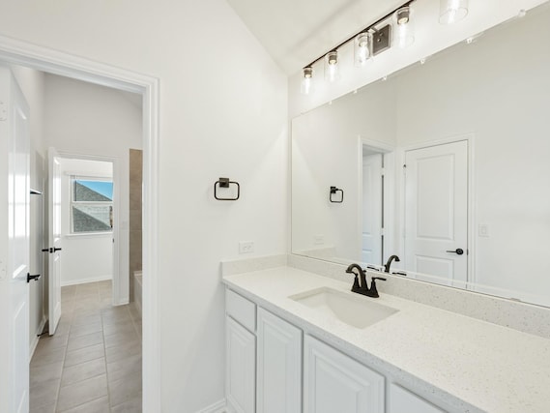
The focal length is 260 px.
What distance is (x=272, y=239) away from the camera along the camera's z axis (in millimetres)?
2020

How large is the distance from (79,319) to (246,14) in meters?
3.72

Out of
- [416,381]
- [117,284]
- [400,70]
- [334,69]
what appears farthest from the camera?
[117,284]

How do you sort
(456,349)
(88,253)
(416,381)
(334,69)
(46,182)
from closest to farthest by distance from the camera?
1. (416,381)
2. (456,349)
3. (334,69)
4. (46,182)
5. (88,253)

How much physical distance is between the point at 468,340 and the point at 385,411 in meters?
0.39

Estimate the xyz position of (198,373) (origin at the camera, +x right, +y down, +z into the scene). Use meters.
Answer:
(-0.49, 1.08, 1.66)

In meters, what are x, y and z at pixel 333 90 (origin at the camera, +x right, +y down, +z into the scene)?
(0.41, -0.81, 1.79)

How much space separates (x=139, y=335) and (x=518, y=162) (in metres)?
3.40

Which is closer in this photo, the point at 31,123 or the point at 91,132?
the point at 31,123

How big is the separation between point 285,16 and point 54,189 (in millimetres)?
3019

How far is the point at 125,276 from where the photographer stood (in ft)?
12.2

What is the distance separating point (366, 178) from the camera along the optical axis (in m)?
1.64

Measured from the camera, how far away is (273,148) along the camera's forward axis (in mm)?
2018

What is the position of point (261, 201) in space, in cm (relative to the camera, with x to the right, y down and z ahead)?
(-10, -4, 196)

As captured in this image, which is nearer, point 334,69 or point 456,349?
point 456,349

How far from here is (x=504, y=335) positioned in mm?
959

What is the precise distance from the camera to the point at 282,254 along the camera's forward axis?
6.80ft

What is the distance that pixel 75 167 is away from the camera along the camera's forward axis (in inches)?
189

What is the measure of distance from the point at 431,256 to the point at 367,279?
372 millimetres

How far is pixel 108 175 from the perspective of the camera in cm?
511

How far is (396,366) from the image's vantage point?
0.78 metres

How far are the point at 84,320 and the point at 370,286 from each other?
3.41 meters

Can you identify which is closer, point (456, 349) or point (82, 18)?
point (456, 349)
